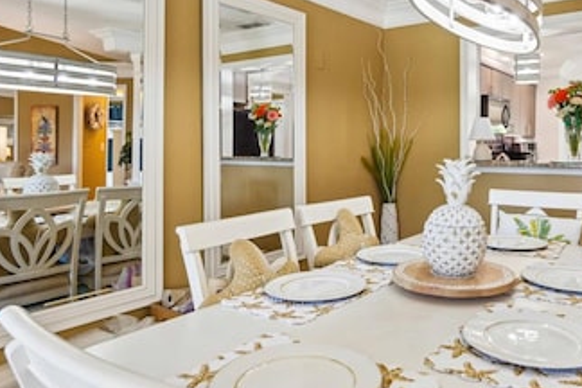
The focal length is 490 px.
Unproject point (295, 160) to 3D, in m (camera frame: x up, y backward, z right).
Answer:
(0.22, -3.11, 0.05)

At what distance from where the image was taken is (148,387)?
0.55 m

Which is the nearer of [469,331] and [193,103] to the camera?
[469,331]

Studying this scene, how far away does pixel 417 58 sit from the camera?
3600mm

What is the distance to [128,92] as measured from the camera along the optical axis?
2286 millimetres

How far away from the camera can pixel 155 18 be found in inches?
90.3

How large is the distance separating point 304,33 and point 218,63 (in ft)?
2.45

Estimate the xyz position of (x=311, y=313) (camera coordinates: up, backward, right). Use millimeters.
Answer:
(-314, -1367, 67)

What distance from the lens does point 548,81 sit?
692cm

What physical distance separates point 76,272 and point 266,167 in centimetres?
113

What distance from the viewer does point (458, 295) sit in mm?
1362

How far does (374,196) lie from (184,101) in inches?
71.1

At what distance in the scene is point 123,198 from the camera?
232cm

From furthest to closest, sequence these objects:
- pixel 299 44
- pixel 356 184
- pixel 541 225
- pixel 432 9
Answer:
pixel 356 184
pixel 299 44
pixel 541 225
pixel 432 9

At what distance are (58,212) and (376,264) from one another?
4.19 feet

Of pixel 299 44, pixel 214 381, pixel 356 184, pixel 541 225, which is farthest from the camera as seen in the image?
pixel 356 184

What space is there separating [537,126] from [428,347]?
7.44 m

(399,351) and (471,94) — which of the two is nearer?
(399,351)

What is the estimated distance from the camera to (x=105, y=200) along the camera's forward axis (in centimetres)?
228

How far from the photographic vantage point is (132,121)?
2.30 m

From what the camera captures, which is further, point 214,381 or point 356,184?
point 356,184

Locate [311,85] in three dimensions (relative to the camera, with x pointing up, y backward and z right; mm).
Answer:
(722, -3190, 150)

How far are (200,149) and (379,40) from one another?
1.92 metres
